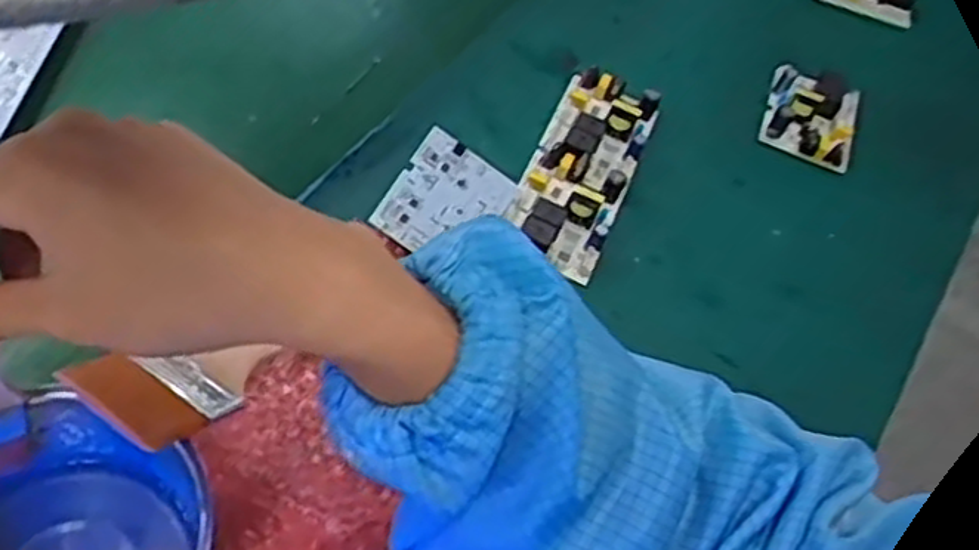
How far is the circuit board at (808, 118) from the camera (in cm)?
65.8
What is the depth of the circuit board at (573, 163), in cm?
59.9
